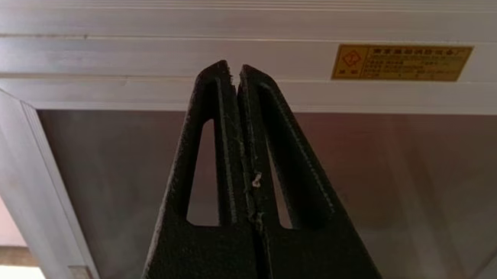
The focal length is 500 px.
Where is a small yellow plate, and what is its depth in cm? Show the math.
Location: (401, 62)
Opposite edges: (335, 61), (467, 63)
Apparent size = √((467 − 335)² + (63 − 61)²) = 132 px
Actual size ≈ 9.3 cm
Depth = focal length × actual size / apparent size = 500 × 9.3 / 132 = 35.2 cm
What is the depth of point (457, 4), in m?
0.32
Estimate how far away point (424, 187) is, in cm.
45.4
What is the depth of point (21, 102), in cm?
39.8
